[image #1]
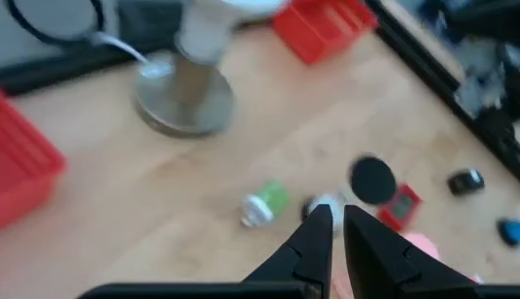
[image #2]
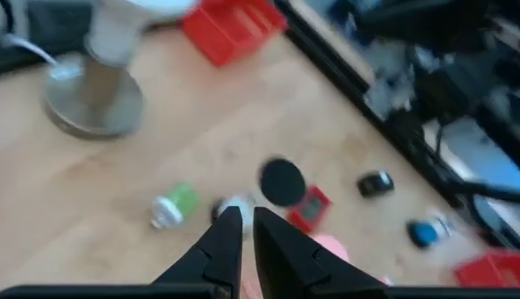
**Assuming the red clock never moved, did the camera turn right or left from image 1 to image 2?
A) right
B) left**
A

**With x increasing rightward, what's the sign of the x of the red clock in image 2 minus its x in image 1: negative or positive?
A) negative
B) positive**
A

